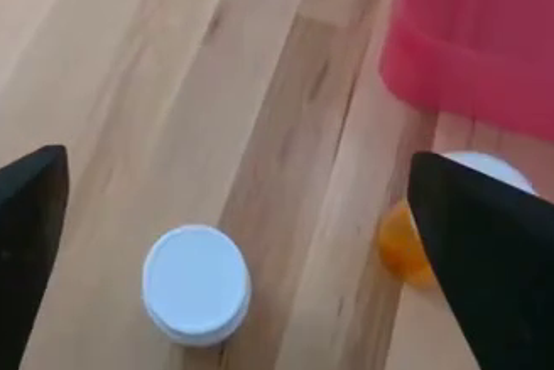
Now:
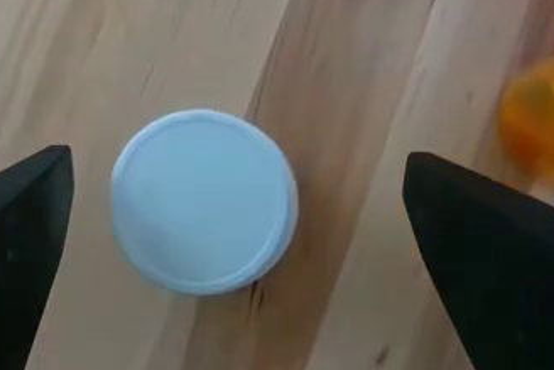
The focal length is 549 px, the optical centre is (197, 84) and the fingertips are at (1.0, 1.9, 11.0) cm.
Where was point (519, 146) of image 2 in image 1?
[391, 259]
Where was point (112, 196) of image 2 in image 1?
[143, 281]
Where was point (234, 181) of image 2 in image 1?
[216, 268]
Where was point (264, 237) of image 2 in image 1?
[229, 306]
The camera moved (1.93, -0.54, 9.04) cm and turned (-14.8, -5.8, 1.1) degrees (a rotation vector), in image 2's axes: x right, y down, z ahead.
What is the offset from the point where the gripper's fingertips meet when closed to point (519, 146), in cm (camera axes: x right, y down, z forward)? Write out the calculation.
Match in image 1: (391, 259)
Lens distortion: small
Without the rotation = (391, 259) rotated by (14.8, 5.8, -1.1) degrees = (447, 111)
Parallax in x = 447 - 519 = -72 px
Pixels from centre = 447 - 197 = 250 px
Depth = (focal length * move right - pixels from centre * move ahead) / parallax = (549 * 1.93 - 250 * 9.04) / (-72) = (1059.57 - 2260) / (-72) = -1200.43 / (-72) = 16.7 cm
Right of the camera = (x - centre x) * depth / focal length = (519 - 197) * 16.7 / 549 = 9.8 cm
Down from the camera = (y - centre y) * depth / focal length = (146 - 84) * 16.7 / 549 = 1.9 cm
From the fingertips = (right, down, depth) - fingertips = (9.8, 1.9, 16.7) - (1.0, 1.9, 11.0) = (8.8, 0.0, 5.7) cm
Between the fingers? no
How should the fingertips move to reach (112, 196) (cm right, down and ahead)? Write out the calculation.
Match in image 1: (143, 281)
Lens distortion: small
Without the rotation = (143, 281) rotated by (14.8, 5.8, -1.1) degrees = (203, 131)
Parallax in x = 203 - 112 = 91 px
Pixels from centre = 203 - 197 = 6 px
Depth = (focal length * move right - pixels from centre * move ahead) / parallax = (549 * 1.93 - 6 * 9.04) / 91 = (1059.57 - 54.24) / 91 = 1005.33 / 91 = 11.0 cm
Right of the camera = (x - centre x) * depth / focal length = (112 - 197) * 11.0 / 549 = -1.7 cm
Down from the camera = (y - centre y) * depth / focal length = (196 - 84) * 11.0 / 549 = 2.2 cm
From the fingertips = (right, down, depth) - fingertips = (-1.7, 2.2, 11.0) - (1.0, 1.9, 11.0) = (-2.7, 0.3, 0.0) cm
Between the fingers? maybe
